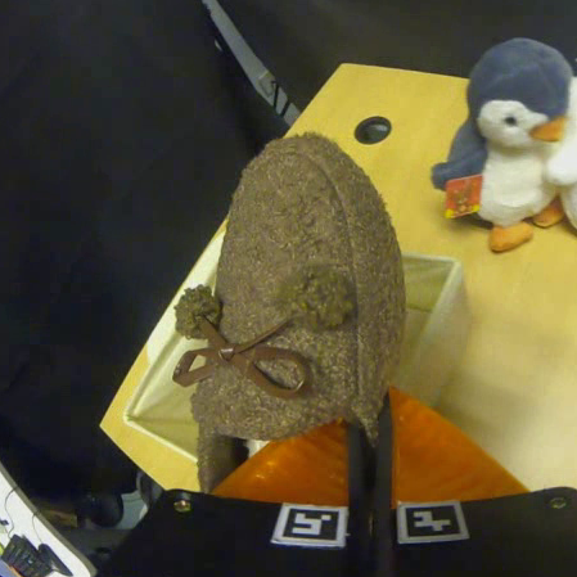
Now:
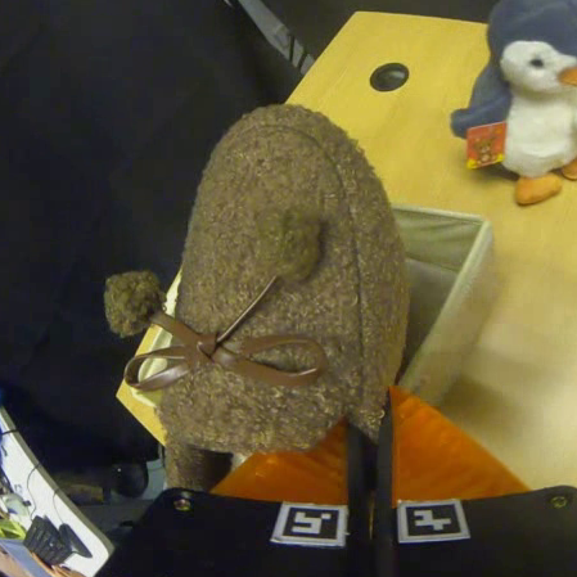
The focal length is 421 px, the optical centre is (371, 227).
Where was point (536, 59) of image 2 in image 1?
[510, 117]
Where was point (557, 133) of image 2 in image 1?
[528, 184]
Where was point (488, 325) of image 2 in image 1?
[464, 359]
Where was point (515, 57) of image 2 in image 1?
[491, 115]
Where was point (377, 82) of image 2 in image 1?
[361, 135]
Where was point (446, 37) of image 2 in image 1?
[427, 92]
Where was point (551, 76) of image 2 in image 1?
[523, 132]
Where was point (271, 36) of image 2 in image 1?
[257, 83]
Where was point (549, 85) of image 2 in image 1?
[521, 141]
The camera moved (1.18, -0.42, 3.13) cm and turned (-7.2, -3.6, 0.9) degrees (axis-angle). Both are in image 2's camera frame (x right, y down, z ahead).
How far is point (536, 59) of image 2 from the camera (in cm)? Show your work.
Same point in image 1: (510, 117)
Lens distortion: too large to triangulate
Depth ≈ 26.2 cm
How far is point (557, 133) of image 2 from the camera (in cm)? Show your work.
Same point in image 1: (528, 184)
Lens distortion: too large to triangulate
Depth ≈ 32.9 cm
